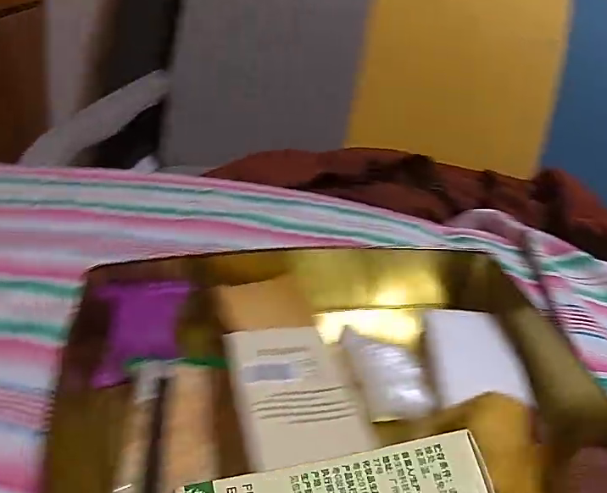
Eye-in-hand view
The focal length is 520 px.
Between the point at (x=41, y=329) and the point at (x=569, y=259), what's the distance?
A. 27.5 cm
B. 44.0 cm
B
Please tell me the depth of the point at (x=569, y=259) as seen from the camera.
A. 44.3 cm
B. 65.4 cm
A
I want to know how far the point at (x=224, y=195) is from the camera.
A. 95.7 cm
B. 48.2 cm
B
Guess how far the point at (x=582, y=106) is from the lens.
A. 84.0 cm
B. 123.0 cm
A
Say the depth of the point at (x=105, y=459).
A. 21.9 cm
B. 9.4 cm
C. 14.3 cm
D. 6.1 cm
A
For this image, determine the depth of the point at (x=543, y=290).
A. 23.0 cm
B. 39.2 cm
B
